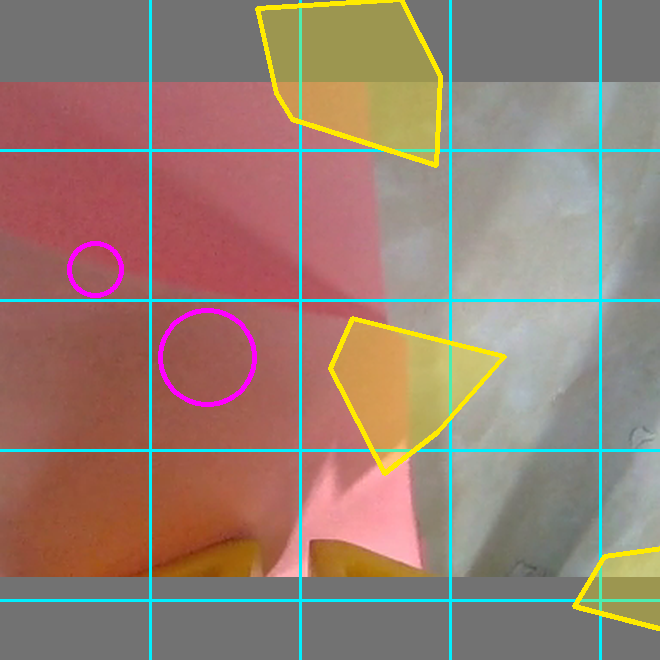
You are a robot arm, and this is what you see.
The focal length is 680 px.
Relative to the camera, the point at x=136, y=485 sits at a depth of 7.5 cm.
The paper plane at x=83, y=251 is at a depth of 6.3 cm.
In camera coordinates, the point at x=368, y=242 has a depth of 8.9 cm.
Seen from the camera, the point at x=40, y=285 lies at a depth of 6.1 cm.
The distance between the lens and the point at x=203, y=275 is 7.3 cm.
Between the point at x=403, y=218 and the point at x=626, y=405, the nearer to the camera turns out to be the point at x=403, y=218.
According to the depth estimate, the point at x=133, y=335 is 6.9 cm from the camera.
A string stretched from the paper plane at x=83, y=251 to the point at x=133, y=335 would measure 1.1 cm.
